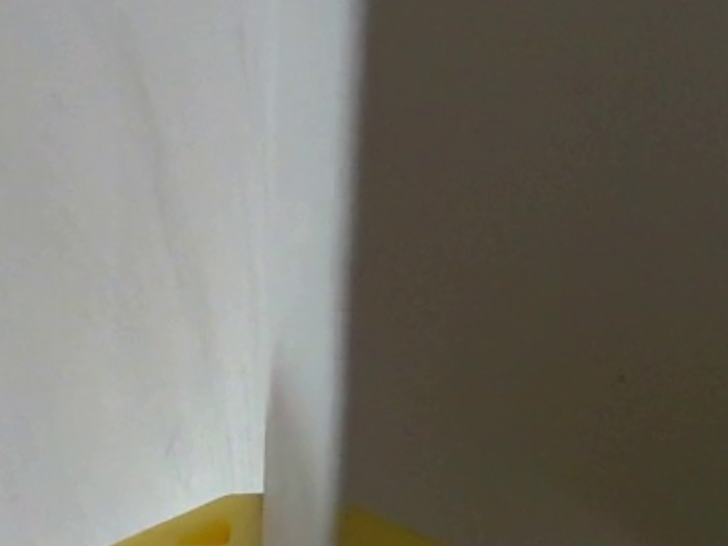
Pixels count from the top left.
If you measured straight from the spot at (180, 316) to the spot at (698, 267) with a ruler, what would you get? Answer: Approximately 8.1 centimetres.
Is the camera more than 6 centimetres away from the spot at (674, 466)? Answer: yep
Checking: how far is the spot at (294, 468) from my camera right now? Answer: Looks like 12.7 centimetres.
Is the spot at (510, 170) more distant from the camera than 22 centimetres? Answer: nope
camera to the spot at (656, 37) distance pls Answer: 8.8 centimetres from the camera.
